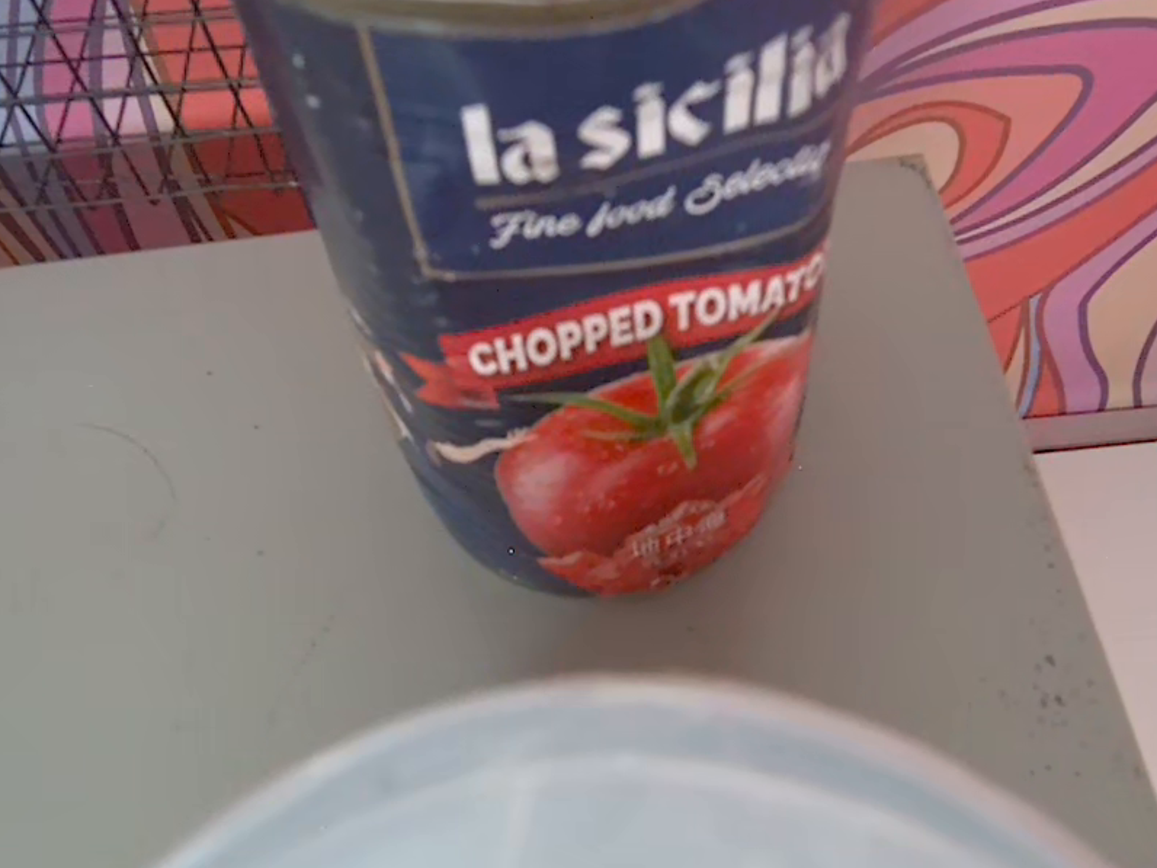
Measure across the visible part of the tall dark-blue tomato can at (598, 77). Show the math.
Real size ≈ 5.8 cm
Opposite edges: (233, 2), (845, 128)
Size in pixels = √((845 - 233)² + (128 - 2)²) = 625 px
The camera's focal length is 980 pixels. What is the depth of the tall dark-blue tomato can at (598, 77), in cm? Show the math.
Distance from the camera = focal length × real size / size in pixels = 980 × 5.8 / 625 = 9.1 cm
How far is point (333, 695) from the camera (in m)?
0.161
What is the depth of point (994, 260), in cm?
50.3
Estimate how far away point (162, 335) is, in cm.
20.3
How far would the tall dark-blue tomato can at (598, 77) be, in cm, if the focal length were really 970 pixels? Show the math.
Distance from the camera = focal length × real size / size in pixels = 970 × 5.8 / 625 = 9.0 cm
